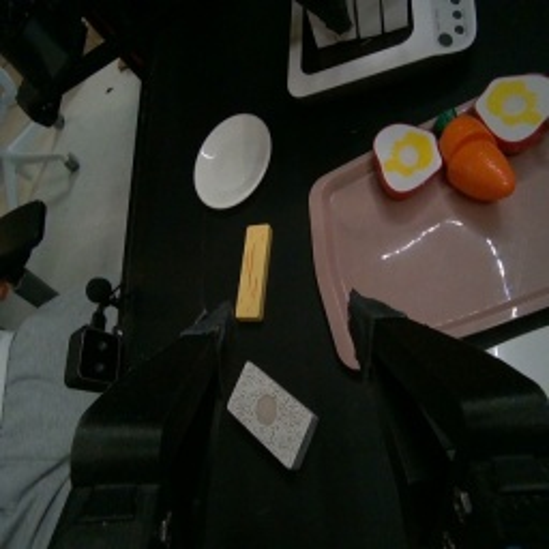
Pick the farther one: the white sushi roll @ [275, 414] or the tan block @ [258, 273]. Tell me briefly.
=> My answer is the tan block.
Is the pink tray @ [427, 269] or is the white plate @ [232, 161] the farther one from the camera? Tell me briefly.
=> The white plate sits farther back.
The surface at [104, 241] is further than the surface at [86, 359] by how much? Tell me briefly.
=> 115.8 cm more distance.
Camera-wise, the surface at [453, 329] or the surface at [282, 215], which is closer? Tell me briefly.
=> Going with the surface at [453, 329].
Estimate the camera's range to the surface at [110, 245]. Tell me briefly.
=> 148.2 cm, roughly.
Tell me if the surface at [73, 277] is beyond 400 cm from the camera. Answer yes or no.
=> no
